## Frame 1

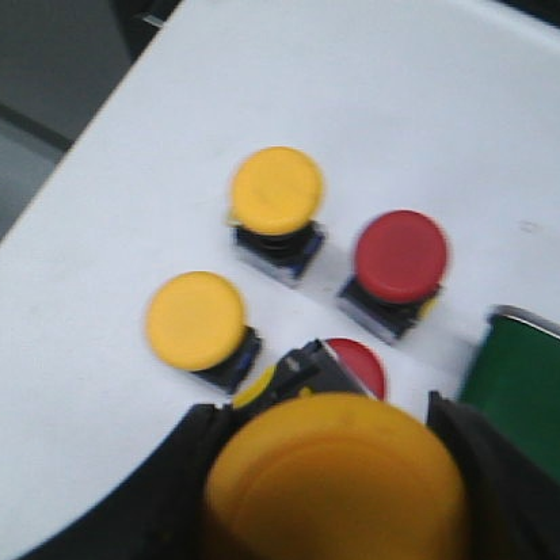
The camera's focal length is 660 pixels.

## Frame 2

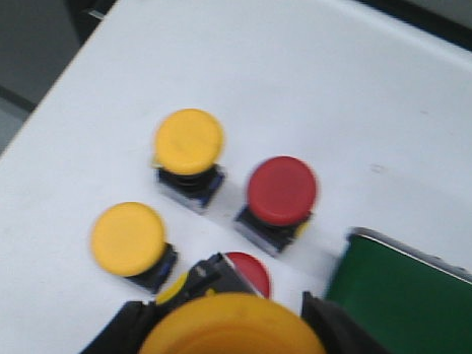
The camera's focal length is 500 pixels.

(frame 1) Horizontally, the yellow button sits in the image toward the left.
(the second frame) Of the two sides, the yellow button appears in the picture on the left.
